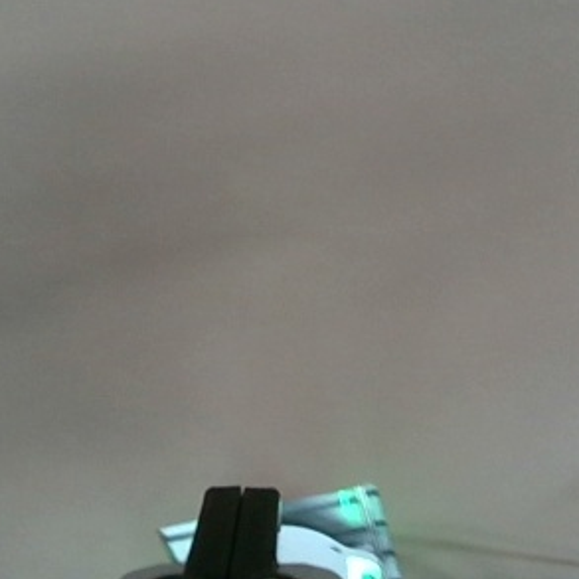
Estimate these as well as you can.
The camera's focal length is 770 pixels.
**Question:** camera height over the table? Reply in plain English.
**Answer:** The camera is at 0.492 m.

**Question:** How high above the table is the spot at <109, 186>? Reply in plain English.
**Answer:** Its height is 0.000 m.

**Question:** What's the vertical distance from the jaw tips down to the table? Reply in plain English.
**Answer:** I'd estimate 0.372 m.

